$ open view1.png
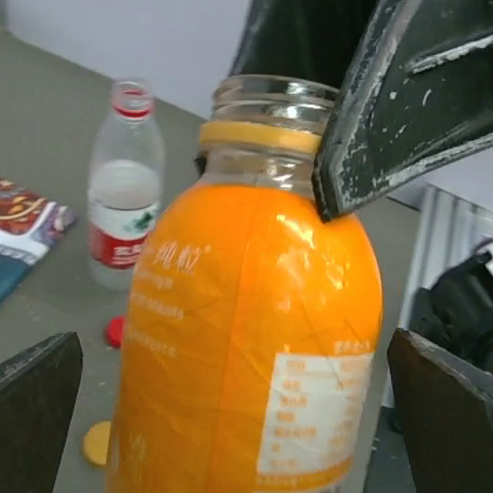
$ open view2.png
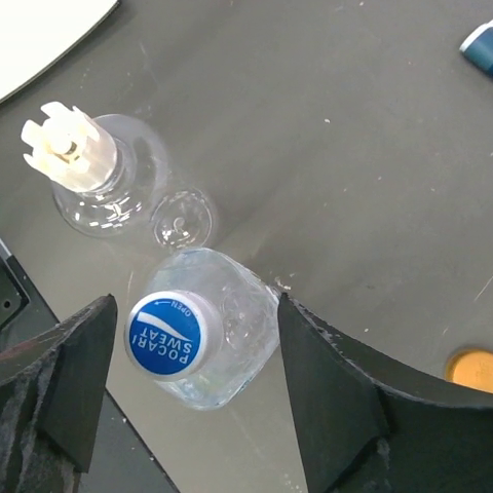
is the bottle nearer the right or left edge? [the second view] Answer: left
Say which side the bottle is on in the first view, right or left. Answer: left
